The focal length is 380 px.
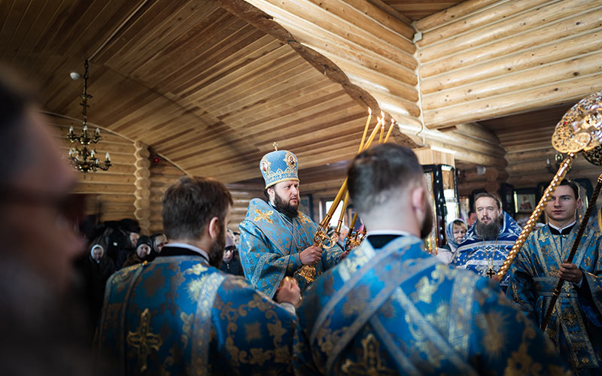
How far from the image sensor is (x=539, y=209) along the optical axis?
1711mm

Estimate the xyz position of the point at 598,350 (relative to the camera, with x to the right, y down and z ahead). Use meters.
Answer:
(2.14, 1.17, 2.71)

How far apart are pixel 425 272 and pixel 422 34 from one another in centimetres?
632

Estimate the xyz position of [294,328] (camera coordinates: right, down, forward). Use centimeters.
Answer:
(-3, 58, 155)

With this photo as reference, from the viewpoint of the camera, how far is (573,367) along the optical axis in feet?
9.11

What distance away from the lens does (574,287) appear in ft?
9.00

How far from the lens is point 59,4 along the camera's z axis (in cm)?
492

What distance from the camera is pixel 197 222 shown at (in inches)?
62.3

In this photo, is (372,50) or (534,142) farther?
(534,142)

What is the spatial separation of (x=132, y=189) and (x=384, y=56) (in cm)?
801

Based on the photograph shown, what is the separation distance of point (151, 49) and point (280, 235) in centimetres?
475

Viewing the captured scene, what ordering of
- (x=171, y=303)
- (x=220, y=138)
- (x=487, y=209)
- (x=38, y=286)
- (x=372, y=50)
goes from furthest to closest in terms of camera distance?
(x=220, y=138) → (x=372, y=50) → (x=487, y=209) → (x=171, y=303) → (x=38, y=286)

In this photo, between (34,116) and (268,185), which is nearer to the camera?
(34,116)

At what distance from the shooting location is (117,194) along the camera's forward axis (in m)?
10.4

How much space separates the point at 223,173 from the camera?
395 inches

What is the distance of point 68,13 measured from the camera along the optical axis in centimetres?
517

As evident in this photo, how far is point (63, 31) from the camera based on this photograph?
568cm

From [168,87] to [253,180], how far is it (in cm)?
515

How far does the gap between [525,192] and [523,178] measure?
394 mm

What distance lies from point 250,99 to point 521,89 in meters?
4.42

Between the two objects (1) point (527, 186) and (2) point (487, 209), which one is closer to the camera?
(2) point (487, 209)

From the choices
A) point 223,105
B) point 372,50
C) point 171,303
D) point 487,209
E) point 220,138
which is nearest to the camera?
point 171,303

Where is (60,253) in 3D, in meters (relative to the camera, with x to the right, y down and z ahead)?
(-0.35, 0.09, 0.54)
